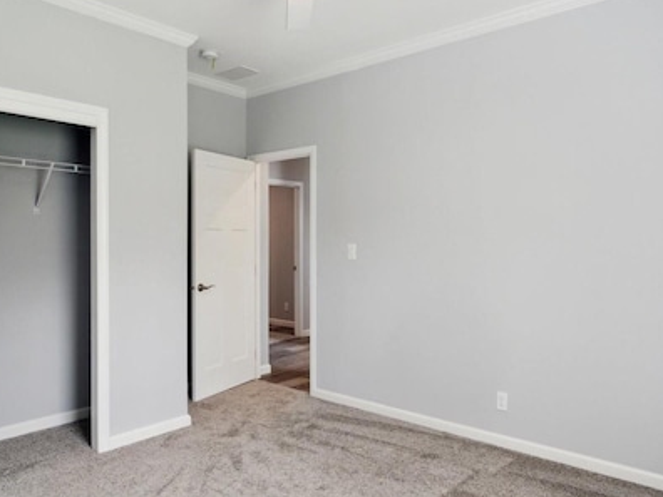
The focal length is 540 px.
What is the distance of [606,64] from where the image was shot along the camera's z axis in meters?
3.08

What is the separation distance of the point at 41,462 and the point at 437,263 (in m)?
2.81

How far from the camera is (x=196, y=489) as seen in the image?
2864 millimetres

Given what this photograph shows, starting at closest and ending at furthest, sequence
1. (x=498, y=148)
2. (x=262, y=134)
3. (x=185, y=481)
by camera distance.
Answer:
(x=185, y=481) < (x=498, y=148) < (x=262, y=134)

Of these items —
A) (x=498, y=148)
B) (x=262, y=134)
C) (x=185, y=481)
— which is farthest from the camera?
(x=262, y=134)

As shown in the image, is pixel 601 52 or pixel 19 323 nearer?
pixel 601 52

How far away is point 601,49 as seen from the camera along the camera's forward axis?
10.2ft

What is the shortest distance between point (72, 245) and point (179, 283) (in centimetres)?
89

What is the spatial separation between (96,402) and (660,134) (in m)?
3.64

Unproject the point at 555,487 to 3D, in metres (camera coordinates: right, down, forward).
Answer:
(1.22, 1.31, 2.84)

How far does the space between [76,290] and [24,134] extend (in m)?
1.12

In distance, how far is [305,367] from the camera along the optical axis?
5757 millimetres

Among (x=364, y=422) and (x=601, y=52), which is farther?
(x=364, y=422)

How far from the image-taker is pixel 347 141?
4366 millimetres

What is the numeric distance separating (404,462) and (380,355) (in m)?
1.05

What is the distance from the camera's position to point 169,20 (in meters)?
3.67

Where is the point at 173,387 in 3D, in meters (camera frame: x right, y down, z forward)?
(-1.11, 0.99, 3.82)

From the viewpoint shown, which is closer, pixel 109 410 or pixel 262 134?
pixel 109 410

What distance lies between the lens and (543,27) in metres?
3.34

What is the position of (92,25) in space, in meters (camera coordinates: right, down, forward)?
(-1.44, -1.34, 3.46)

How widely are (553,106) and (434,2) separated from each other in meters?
0.94

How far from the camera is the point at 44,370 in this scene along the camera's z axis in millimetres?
3890

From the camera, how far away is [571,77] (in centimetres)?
321
